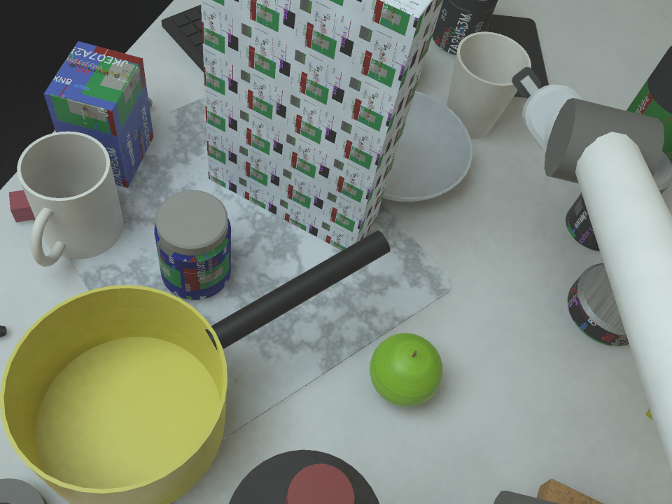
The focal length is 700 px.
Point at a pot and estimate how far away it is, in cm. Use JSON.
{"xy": [137, 385], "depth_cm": 64.1}
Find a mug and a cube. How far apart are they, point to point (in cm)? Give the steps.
Mug: at (74, 216), depth ≈ 64.5 cm
Cube: at (20, 206), depth ≈ 70.2 cm
Gap in the image plane ≈ 7.6 cm
Depth gap = 70.2 − 64.5 = 5.7 cm
Total distance = √(gap in the image plane² + depth gap²) = √(7.6² + 5.7²) = 9.5 cm
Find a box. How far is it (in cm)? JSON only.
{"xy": [104, 104], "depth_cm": 65.9}
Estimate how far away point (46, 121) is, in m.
1.884
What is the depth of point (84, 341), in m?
0.636
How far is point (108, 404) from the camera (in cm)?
62.8
